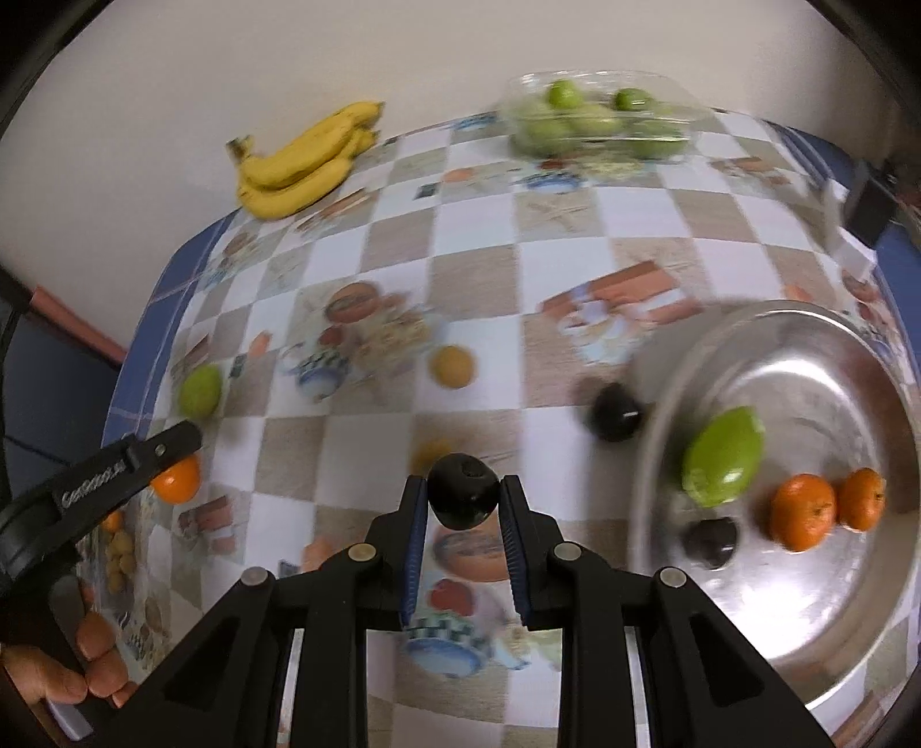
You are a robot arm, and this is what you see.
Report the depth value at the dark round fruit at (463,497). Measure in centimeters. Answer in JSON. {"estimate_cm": 11.4}
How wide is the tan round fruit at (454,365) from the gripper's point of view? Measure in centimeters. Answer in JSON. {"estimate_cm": 2.9}
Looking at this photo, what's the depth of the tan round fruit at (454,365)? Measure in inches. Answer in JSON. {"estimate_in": 7.7}
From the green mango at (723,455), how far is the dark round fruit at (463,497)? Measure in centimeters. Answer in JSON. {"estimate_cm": 11.7}
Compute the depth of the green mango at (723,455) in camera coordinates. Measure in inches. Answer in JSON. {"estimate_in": 4.9}
